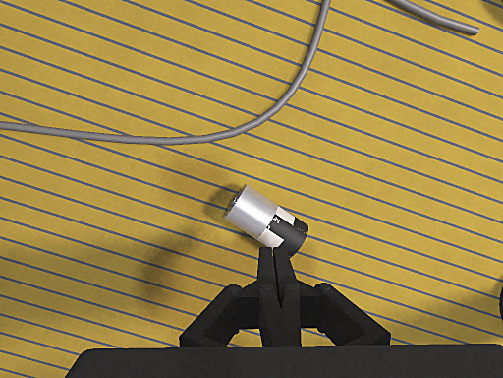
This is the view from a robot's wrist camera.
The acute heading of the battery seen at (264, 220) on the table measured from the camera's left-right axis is 34°.
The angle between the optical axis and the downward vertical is 7°.
